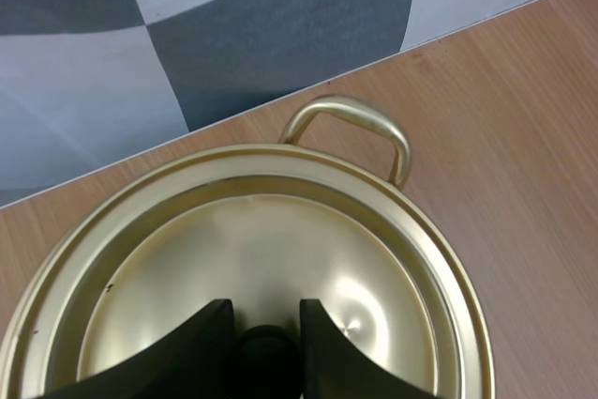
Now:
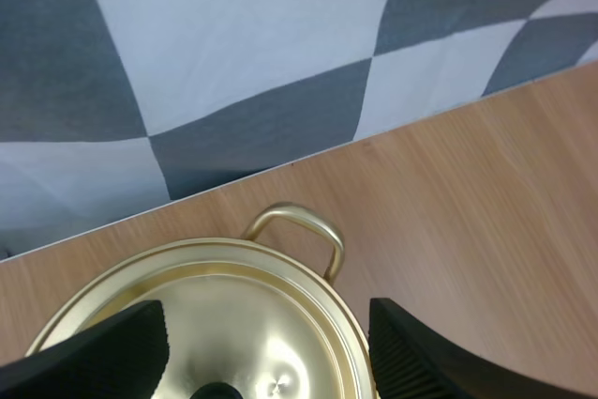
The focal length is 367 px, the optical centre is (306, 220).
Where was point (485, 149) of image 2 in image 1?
[565, 53]
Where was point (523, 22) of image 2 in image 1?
out of view
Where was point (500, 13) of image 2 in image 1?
out of view
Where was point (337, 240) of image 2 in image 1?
[401, 138]
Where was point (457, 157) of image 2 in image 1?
[530, 64]
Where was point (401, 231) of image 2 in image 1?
[466, 155]
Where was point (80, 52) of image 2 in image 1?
out of view
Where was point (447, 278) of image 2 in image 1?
[526, 209]
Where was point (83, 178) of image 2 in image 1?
[85, 105]
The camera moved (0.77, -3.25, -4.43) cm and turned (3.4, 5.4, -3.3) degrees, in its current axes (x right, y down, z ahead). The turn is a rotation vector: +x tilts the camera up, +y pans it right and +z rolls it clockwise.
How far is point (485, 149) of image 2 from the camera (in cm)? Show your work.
Same point in image 1: (565, 53)
Lens distortion: small
With the camera's turn undone = (565, 53) rotated by (-3.4, -5.4, 3.3) degrees = (519, 100)
Disparity in y = 100 − 149 = -49 px
Pixels from centre = 100 − 220 = -120 px
Depth = (focal length × move down − pixels from centre × move ahead) ÷ disparity = (367 × (-3.25) − (-120) × (-4.43)) ÷ (-49) = (-1192.75 − 531.6) ÷ (-49) = -1724.35 ÷ (-49) = 35.2 cm
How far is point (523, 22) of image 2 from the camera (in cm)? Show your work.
Same point in image 1: out of view, so can't triangulate
Depth by eye ≈ 29.6 cm
